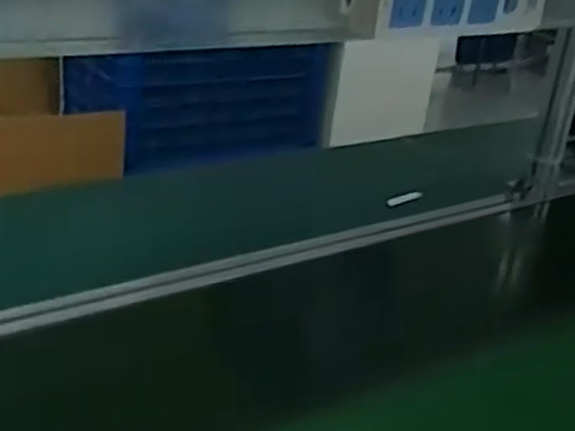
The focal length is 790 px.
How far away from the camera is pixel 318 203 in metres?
1.449

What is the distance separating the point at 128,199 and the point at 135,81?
388 mm

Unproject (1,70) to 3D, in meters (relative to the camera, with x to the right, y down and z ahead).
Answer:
(-0.847, -0.429, 2.325)

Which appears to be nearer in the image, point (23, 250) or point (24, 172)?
point (23, 250)

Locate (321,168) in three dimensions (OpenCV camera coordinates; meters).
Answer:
(0.063, -0.087, 1.459)

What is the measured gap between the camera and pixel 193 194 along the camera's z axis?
1.730 meters

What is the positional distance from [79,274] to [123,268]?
0.102 meters

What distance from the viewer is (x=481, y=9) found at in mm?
649

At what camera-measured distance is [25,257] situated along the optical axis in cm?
175.5

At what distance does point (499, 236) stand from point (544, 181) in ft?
0.467

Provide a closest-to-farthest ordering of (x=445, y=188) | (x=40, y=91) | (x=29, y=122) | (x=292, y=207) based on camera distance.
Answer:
(x=445, y=188)
(x=292, y=207)
(x=29, y=122)
(x=40, y=91)

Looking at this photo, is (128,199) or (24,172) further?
(24,172)

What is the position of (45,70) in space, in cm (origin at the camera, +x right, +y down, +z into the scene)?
(-75.5, -45.2, 244.9)

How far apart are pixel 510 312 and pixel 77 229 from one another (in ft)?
3.063

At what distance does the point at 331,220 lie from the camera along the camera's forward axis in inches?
56.22

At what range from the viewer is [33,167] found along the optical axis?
2.031 metres

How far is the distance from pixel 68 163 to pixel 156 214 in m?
0.460

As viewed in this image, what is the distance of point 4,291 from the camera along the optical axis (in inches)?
68.56

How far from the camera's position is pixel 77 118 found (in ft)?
6.723

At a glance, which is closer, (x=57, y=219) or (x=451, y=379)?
(x=451, y=379)

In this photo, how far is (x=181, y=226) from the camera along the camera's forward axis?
1.736m

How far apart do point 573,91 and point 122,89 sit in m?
1.167

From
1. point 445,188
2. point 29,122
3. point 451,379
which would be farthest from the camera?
point 29,122
